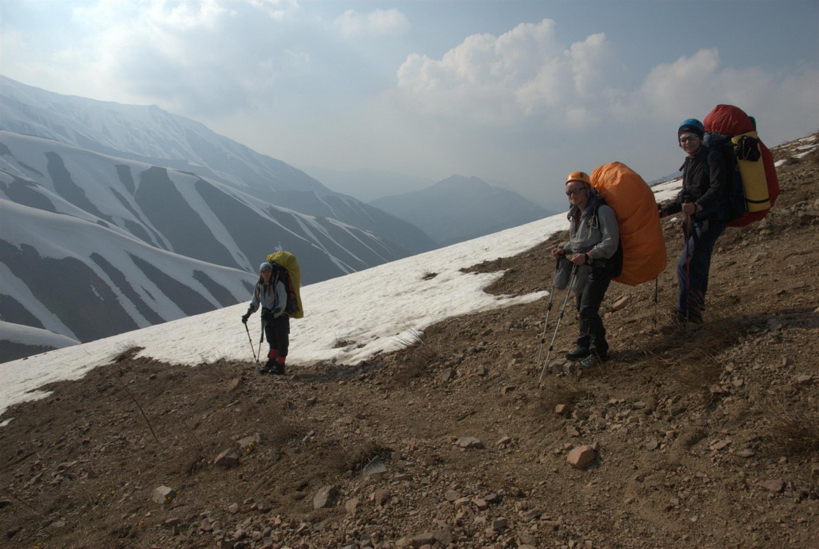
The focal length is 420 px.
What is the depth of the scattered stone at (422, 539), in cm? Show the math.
Edge pixels: (409, 544), (435, 536)
True size ≈ 21.1 cm
Size in pixels = √((435 − 409)² + (544 − 536)²) = 27 px
Distance = focal length × true size / size in pixels = 420 × 21.1 / 27 = 328.2 cm
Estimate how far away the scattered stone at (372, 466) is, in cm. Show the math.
Edge pixels: (361, 472), (385, 465)
True size ≈ 25.9 cm
Size in pixels = √((385 − 361)² + (472 − 465)²) = 25 px
Distance = focal length × true size / size in pixels = 420 × 25.9 / 25 = 435.1 cm
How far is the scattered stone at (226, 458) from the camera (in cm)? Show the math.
Edge pixels: (213, 460), (239, 460)
True size ≈ 32.7 cm
Size in pixels = 239 − 213 = 26 px
Distance = focal length × true size / size in pixels = 420 × 32.7 / 26 = 528.2 cm
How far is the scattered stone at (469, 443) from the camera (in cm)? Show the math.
Edge pixels: (455, 443), (482, 442)
True size ≈ 29.1 cm
Size in pixels = √((482 − 455)² + (443 − 442)²) = 27 px
Distance = focal length × true size / size in pixels = 420 × 29.1 / 27 = 452.7 cm
